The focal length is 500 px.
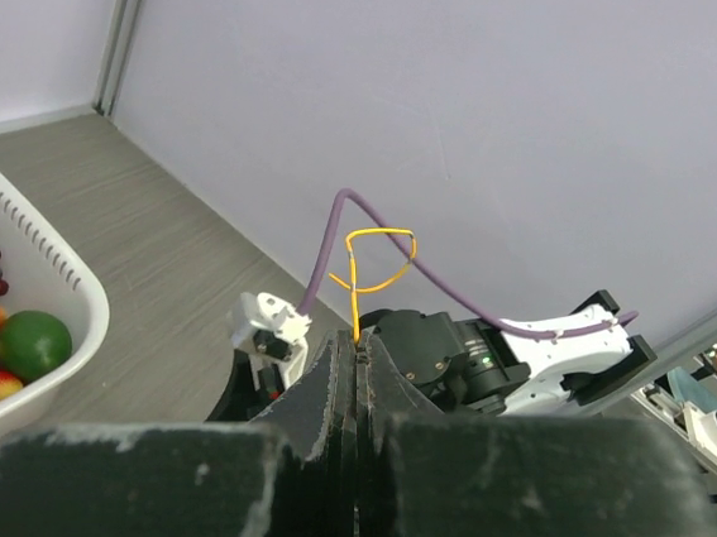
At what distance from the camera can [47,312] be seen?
0.521m

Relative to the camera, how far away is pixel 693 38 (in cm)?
56.0

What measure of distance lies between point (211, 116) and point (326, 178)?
23.6cm

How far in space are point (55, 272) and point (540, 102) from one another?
616 mm

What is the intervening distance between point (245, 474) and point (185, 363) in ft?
2.253

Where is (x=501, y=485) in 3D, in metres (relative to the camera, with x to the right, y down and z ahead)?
(0.009, 0.014, 0.032)

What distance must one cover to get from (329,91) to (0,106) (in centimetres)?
51.2

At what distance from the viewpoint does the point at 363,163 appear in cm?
79.4

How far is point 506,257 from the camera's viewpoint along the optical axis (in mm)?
764

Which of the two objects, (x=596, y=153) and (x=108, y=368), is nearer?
(x=108, y=368)

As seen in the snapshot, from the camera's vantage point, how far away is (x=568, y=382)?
55.1cm

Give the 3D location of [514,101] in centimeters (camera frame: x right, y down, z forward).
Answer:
(20.9, -22.4, 66.7)

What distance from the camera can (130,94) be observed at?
3.019ft

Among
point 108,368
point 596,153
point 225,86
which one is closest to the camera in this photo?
point 108,368

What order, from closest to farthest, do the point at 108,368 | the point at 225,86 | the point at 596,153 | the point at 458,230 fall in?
the point at 108,368 → the point at 596,153 → the point at 458,230 → the point at 225,86

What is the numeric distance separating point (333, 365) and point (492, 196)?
669mm

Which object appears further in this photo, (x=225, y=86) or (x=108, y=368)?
(x=225, y=86)

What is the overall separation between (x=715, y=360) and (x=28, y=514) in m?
1.021

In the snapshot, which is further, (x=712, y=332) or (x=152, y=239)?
(x=152, y=239)

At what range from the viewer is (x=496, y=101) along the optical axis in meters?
0.675

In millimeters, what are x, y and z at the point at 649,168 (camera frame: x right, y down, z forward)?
(376, -129, 633)

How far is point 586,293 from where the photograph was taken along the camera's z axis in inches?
29.03

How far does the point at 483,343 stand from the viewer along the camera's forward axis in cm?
41.5
